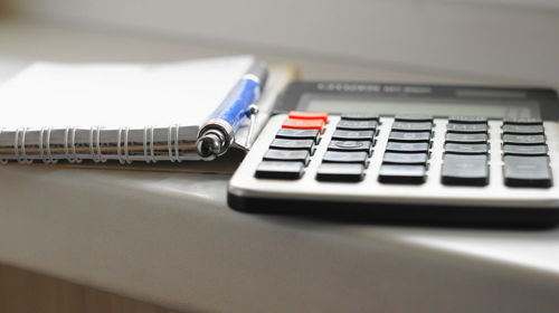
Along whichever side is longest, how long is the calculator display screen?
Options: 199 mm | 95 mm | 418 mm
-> 95 mm
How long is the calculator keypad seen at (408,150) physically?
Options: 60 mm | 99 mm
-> 99 mm
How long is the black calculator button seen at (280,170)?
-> 16 mm.
